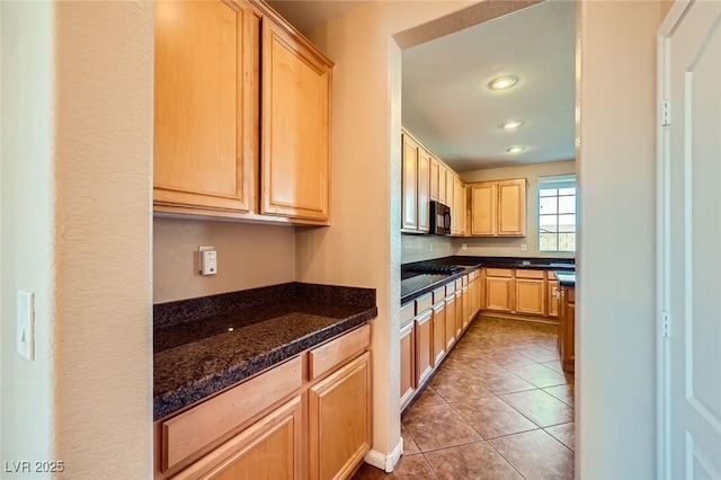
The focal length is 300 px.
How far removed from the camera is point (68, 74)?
0.49m

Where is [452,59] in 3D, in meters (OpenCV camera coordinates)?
(0.68, -1.34, 2.22)

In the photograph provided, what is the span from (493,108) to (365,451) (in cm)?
313

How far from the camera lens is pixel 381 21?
1.66 metres

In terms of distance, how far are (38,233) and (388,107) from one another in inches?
59.2

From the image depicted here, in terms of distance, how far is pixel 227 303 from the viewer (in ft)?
5.03

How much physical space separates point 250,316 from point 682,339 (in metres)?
1.65

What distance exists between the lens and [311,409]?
1.25m

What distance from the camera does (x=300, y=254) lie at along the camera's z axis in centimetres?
194

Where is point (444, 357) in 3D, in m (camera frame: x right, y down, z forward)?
(0.86, 1.21, 3.09)

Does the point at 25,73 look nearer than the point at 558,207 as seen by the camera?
Yes

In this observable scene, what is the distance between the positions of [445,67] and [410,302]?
182cm

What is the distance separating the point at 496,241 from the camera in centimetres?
547

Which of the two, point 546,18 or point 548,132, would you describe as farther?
point 548,132

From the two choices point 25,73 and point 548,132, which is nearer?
point 25,73

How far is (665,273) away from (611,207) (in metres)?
0.28

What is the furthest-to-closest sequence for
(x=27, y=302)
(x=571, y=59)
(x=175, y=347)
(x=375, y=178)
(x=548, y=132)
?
(x=548, y=132)
(x=571, y=59)
(x=375, y=178)
(x=175, y=347)
(x=27, y=302)

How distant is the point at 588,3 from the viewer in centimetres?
118

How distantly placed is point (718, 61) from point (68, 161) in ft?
4.91

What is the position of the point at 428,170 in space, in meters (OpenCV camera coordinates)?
(0.78, -0.80, 3.45)

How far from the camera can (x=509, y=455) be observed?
5.88 feet

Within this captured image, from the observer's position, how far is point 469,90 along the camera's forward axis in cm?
267

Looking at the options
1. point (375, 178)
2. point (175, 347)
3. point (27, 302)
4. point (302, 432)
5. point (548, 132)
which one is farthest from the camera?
point (548, 132)
